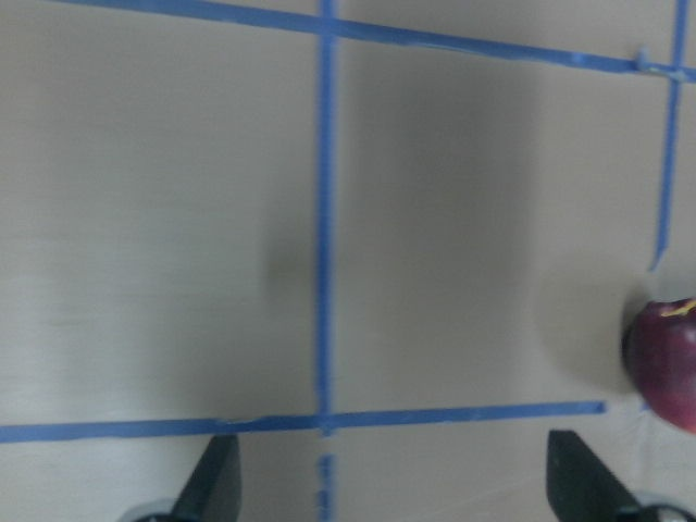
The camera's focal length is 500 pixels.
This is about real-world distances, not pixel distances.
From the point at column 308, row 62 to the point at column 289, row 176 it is 0.067 meters.
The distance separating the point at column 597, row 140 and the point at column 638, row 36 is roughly 0.076 meters.
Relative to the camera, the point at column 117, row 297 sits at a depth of 0.287 meters.
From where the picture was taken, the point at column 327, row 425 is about 0.322 meters away.
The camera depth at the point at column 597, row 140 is 0.340 meters.
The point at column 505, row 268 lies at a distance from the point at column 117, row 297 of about 0.240 meters.
